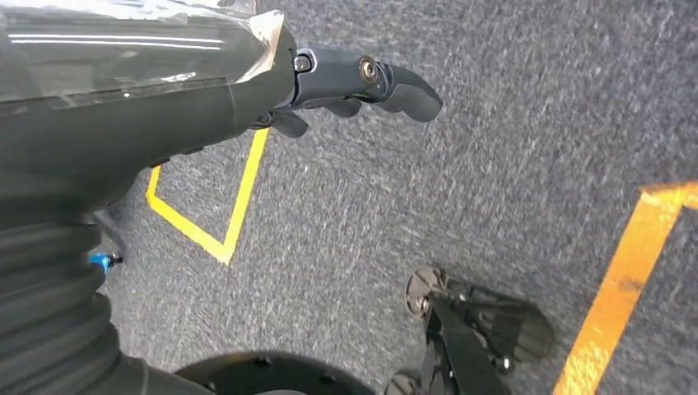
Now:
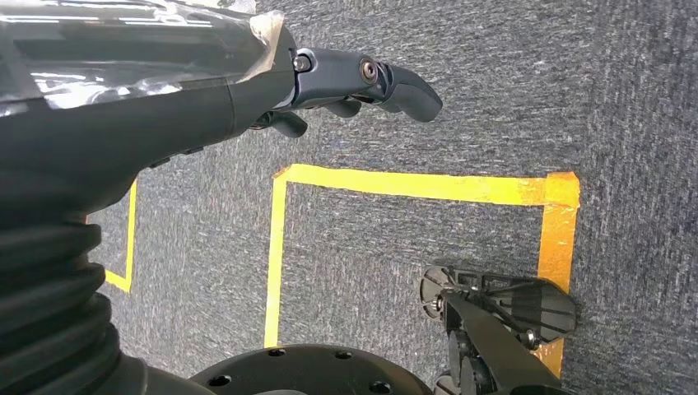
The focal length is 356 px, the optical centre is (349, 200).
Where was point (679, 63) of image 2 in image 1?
out of view
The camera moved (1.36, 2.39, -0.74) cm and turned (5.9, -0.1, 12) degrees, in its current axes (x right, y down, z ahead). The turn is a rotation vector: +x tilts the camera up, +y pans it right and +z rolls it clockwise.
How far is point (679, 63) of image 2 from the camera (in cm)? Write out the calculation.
Match in image 1: out of view, so can't triangulate
Estimated depth ≈ 34.4 cm
